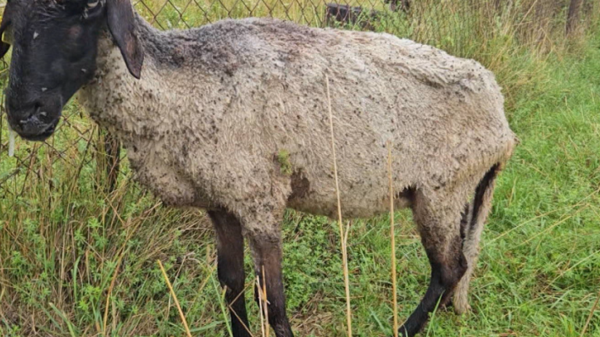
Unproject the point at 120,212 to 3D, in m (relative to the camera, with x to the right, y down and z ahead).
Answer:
(-0.92, 0.23, 3.08)

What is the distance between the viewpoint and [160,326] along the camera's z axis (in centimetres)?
276

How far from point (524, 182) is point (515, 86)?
1.78 metres

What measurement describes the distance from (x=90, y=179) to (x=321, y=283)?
1400 mm

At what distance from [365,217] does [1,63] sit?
342 centimetres

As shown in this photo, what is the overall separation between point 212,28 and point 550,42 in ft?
19.7

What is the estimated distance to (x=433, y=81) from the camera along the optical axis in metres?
2.81

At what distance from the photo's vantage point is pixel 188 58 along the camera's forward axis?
7.92ft

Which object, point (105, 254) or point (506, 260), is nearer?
point (105, 254)

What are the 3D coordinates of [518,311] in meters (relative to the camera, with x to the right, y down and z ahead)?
(1.13, 0.74, 3.22)

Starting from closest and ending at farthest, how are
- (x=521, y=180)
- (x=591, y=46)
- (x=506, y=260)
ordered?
(x=506, y=260) < (x=521, y=180) < (x=591, y=46)

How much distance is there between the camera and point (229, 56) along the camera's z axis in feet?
8.08

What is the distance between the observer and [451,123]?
2838 millimetres

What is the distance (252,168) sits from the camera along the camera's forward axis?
7.90 feet

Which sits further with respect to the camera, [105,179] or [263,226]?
[105,179]

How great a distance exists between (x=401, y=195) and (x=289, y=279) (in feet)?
2.97

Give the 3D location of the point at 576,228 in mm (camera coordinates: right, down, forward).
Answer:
(1676, 363, 3778)

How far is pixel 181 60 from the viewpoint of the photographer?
2.40 meters

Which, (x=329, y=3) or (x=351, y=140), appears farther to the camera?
(x=329, y=3)

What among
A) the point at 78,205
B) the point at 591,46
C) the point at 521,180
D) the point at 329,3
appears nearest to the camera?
the point at 78,205

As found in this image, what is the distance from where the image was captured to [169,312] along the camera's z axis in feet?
9.52

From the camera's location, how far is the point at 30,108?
74.5 inches

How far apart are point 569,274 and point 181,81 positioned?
2.39 m
